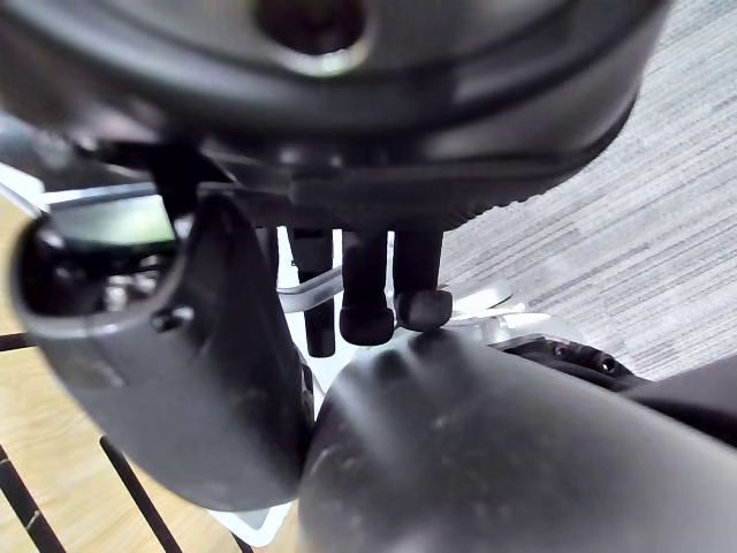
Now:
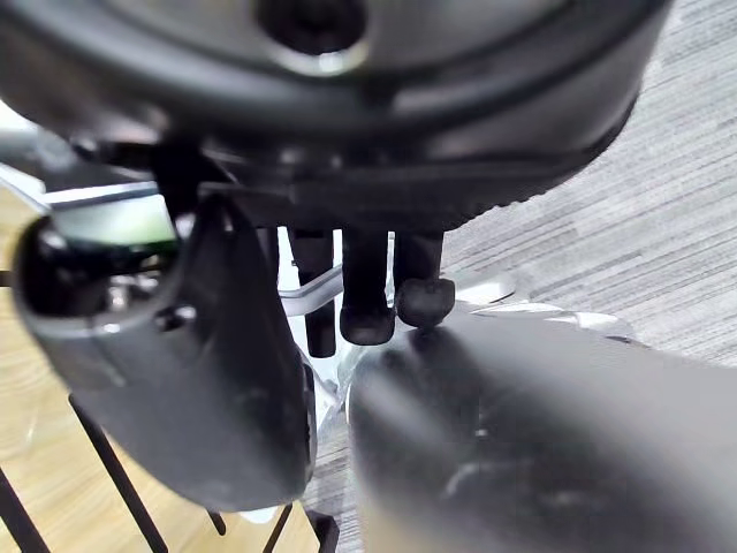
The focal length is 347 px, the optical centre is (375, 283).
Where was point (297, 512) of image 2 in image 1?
hidden
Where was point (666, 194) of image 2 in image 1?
[667, 183]
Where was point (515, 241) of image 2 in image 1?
[517, 247]
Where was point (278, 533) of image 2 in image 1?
out of view
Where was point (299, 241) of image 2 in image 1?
on the gripper
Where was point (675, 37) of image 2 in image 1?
hidden
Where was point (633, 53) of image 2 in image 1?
on the gripper
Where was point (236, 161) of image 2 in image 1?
on the gripper
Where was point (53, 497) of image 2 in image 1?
[90, 536]
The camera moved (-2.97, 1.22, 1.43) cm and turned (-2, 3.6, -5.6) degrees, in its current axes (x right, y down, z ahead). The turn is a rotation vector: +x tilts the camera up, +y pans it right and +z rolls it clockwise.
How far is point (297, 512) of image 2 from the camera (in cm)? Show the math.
Same point in image 1: hidden, so can't triangulate
Depth by eye ≈ 62.1 cm
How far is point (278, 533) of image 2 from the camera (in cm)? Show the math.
Same point in image 1: out of view, so can't triangulate
Depth by eye ≈ 55.5 cm
